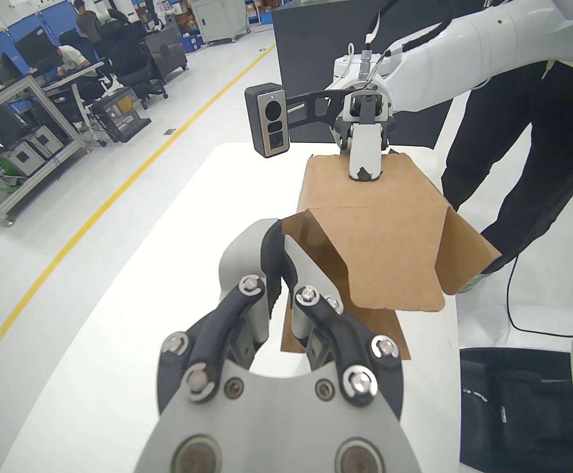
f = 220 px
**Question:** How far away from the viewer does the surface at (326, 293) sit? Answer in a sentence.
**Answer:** Along the camera's viewing axis, the surface at (326, 293) is 0.1 metres out.

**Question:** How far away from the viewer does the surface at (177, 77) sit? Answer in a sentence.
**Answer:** Along the camera's viewing axis, the surface at (177, 77) is 3.6 metres out.

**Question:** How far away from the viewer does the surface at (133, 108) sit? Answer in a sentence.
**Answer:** Along the camera's viewing axis, the surface at (133, 108) is 2.4 metres out.

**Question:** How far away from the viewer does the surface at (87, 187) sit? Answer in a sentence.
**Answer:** Along the camera's viewing axis, the surface at (87, 187) is 1.9 metres out.

